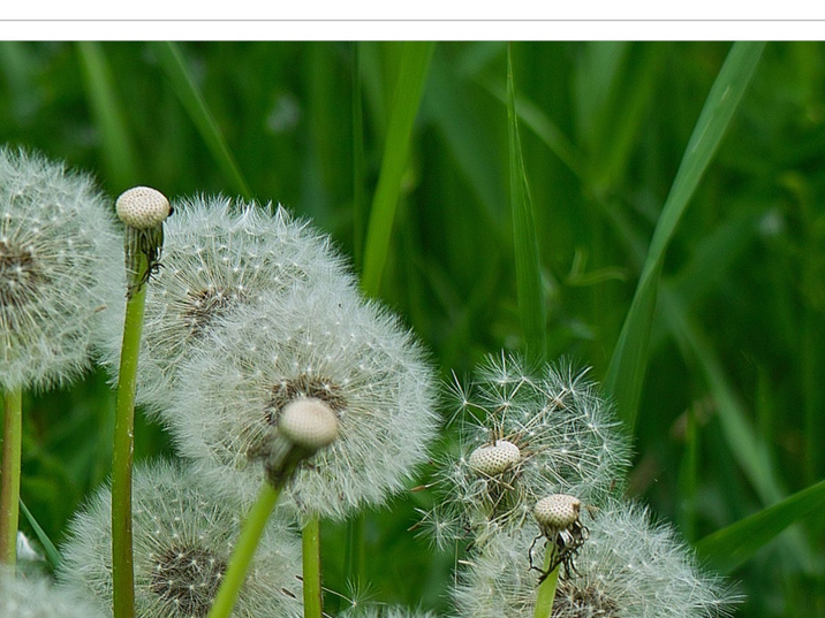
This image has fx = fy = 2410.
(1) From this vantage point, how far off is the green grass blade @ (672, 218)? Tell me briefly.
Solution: 48.6 cm.
